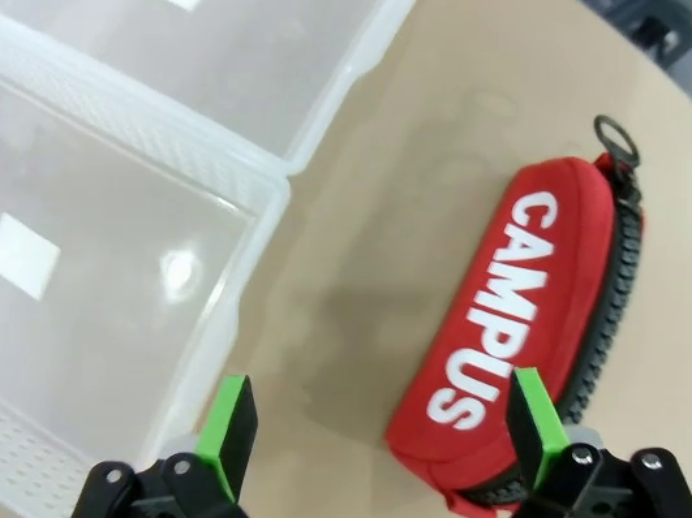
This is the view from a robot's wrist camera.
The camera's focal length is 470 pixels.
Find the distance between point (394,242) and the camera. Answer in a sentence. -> The distance from the camera to point (394,242) is 28.8cm.
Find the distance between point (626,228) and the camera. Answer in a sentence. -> The distance from the camera to point (626,228) is 21.0cm.
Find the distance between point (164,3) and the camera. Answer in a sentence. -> The distance from the camera to point (164,3) is 26.9cm.
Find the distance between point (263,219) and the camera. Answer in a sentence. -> The distance from the camera to point (263,219) is 20.4cm.
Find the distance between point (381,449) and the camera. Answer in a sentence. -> The distance from the camera to point (381,449) is 27.8cm.
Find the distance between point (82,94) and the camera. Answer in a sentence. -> The distance from the camera to point (82,94) is 21.3cm.
